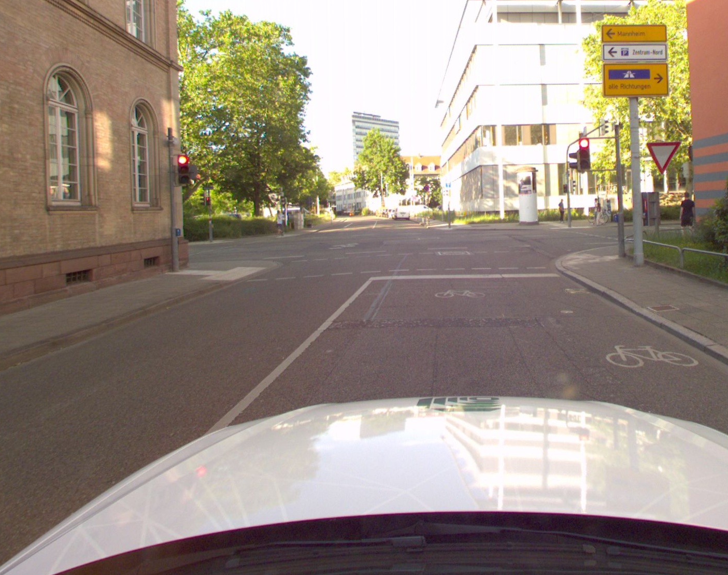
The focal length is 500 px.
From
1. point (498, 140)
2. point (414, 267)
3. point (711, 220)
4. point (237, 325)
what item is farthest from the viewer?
point (498, 140)

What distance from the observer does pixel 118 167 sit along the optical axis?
12.8m

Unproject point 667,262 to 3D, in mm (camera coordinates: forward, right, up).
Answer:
(9677, 6377, 439)

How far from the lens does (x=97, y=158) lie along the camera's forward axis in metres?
11.9

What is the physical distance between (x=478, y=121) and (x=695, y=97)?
101 ft

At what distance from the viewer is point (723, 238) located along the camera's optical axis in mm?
8095

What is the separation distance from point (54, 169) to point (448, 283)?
8173mm

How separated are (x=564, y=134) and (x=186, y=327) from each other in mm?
43891

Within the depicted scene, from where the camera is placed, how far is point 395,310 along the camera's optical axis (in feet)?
25.7

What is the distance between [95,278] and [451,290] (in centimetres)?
768

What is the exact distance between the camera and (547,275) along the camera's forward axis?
10.8m

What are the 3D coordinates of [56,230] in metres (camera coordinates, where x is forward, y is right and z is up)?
(10.78, -5.73, 1.16)

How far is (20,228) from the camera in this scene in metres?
9.83

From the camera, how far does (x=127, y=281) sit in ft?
42.8

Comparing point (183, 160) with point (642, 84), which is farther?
point (183, 160)

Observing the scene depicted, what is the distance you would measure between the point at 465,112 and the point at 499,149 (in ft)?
51.9

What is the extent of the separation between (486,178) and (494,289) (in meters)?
38.0

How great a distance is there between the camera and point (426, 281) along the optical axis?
10555mm

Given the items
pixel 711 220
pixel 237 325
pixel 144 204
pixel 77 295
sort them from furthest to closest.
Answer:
pixel 144 204, pixel 77 295, pixel 711 220, pixel 237 325

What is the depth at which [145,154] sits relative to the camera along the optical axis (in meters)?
14.5

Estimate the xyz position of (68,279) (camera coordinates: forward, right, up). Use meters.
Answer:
(11.39, -5.74, 0.26)

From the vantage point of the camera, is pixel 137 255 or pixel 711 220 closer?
pixel 711 220

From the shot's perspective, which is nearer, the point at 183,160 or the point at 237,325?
the point at 237,325
